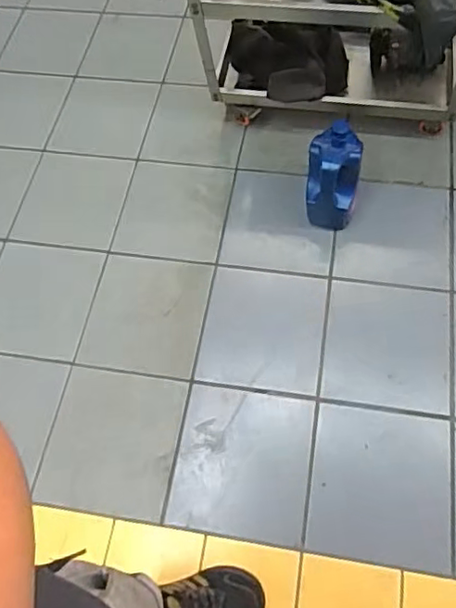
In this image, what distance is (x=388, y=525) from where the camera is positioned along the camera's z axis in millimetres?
1356

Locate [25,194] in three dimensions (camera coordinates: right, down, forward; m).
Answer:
(-0.636, -0.361, 1.824)

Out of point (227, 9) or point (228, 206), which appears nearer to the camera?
point (227, 9)

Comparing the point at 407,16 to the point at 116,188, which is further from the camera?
the point at 116,188

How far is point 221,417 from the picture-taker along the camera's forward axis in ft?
4.758

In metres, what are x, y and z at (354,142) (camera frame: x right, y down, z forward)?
(0.320, -0.409, 1.363)

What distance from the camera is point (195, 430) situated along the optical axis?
145.2cm

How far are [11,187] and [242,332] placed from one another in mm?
913

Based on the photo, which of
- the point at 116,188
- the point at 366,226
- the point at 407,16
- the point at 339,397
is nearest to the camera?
the point at 407,16

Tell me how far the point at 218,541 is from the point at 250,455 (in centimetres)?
18.3

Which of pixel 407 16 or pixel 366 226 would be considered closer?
pixel 407 16

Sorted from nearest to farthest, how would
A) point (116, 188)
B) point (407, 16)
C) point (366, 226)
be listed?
point (407, 16), point (366, 226), point (116, 188)

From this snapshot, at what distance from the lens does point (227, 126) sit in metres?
1.703

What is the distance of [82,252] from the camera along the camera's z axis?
1645mm

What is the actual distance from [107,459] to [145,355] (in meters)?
0.253

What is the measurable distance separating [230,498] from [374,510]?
32.4 cm

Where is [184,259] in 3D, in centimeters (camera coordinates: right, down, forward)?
(-11.7, -13.5, 162.2)

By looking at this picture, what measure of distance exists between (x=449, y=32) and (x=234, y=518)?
1.211m

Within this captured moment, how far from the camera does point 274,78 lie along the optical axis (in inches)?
59.17

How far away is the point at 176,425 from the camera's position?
1464mm

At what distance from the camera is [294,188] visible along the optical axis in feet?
5.312

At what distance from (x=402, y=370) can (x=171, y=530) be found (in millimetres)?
640

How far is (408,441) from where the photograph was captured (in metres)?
1.389
